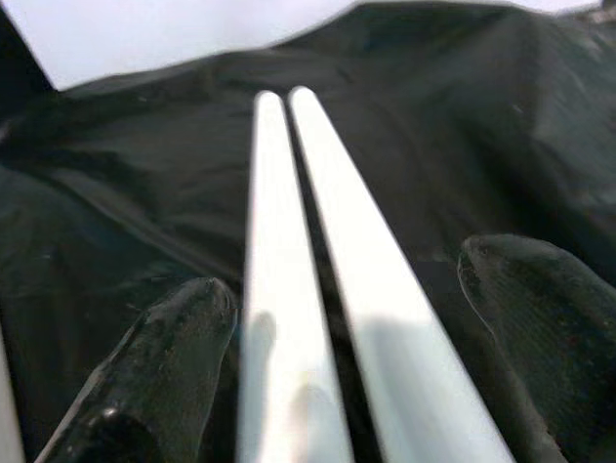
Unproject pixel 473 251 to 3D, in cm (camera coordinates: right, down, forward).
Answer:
(4.1, 0.5, 9.8)

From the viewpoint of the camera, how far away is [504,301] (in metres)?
0.08

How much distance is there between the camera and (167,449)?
6.4 centimetres

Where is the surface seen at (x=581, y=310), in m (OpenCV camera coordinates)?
(0.044, 0.013, 0.063)

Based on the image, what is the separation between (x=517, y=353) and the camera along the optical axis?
0.258ft

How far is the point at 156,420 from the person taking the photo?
6.1cm

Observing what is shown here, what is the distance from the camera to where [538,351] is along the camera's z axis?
0.236 ft

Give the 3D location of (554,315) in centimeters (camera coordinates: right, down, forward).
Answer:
(4.2, 1.4, 6.8)

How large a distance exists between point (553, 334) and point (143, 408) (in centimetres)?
6.8

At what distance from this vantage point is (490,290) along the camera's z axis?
0.09 m

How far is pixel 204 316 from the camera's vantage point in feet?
0.27

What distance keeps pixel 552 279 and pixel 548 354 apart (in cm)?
1.3

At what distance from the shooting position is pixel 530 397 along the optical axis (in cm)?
7.5

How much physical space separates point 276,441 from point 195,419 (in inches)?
1.24

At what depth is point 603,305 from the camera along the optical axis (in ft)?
0.20

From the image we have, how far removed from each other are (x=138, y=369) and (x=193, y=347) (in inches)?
0.60

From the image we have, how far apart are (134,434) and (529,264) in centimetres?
7.4
